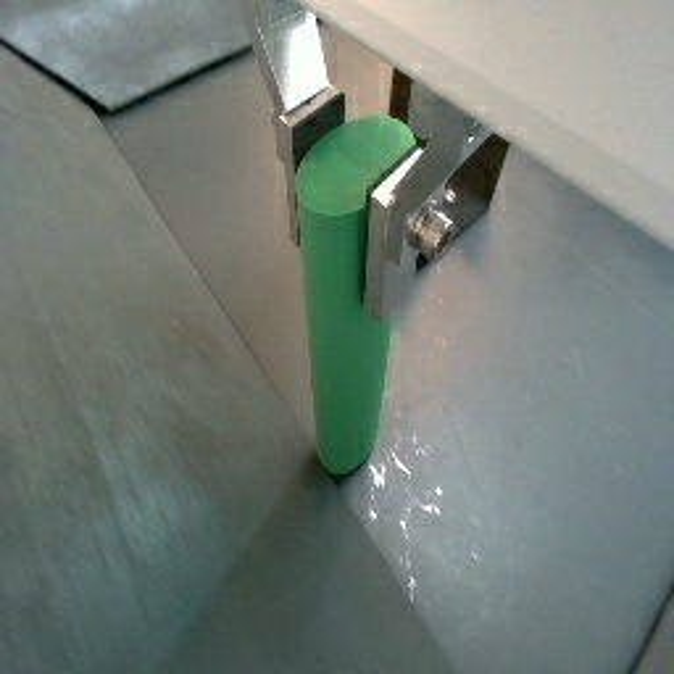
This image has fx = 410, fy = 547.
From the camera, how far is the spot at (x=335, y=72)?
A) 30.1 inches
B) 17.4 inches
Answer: B
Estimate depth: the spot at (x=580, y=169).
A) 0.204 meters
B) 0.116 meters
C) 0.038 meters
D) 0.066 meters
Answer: D
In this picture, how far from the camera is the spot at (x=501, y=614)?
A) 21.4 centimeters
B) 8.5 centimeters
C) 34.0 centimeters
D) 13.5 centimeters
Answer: A
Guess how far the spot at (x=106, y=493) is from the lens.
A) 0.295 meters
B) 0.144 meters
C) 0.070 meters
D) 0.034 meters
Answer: B
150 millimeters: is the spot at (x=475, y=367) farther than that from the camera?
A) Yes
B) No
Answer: A
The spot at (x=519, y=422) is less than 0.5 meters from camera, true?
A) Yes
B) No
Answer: A
